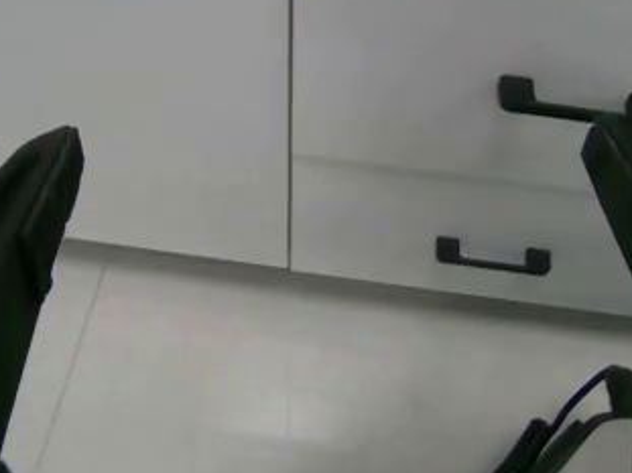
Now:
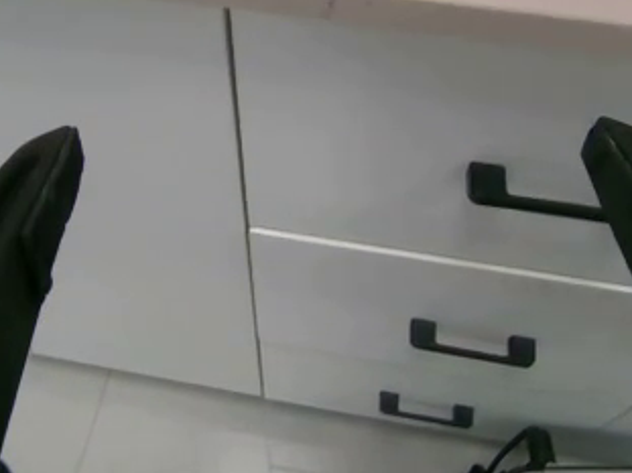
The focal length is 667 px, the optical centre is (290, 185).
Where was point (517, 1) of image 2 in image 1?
out of view
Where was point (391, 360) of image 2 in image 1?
[457, 172]
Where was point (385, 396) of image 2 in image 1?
[441, 244]
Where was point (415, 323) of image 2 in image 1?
[502, 84]
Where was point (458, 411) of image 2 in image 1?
[532, 256]
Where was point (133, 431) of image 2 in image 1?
[133, 328]
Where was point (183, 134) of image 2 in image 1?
out of view
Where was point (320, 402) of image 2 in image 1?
[358, 272]
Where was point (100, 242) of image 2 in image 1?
out of view
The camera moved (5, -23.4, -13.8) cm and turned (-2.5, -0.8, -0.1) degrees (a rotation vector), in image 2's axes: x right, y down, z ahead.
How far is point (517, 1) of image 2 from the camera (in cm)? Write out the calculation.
Match in image 1: out of view, so can't triangulate
Depth ≈ 34.1 cm
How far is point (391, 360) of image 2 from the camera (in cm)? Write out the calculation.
Match in image 1: (457, 172)
Lens distortion: small
Without the rotation = (457, 172) rotated by (2.5, 0.8, 0.1) degrees = (467, 143)
Disparity in y = 143 − 360 = -217 px
Pixels from centre = 143 − 185 = -42 px
Depth = (focal length × move down − pixels from centre × move ahead) / disparity = (667 × (-23.4) − (-42) × (-13.8)) / (-217) = (-15607.8 − 579.6) / (-217) = -16187.4 / (-217) = 74.6 cm
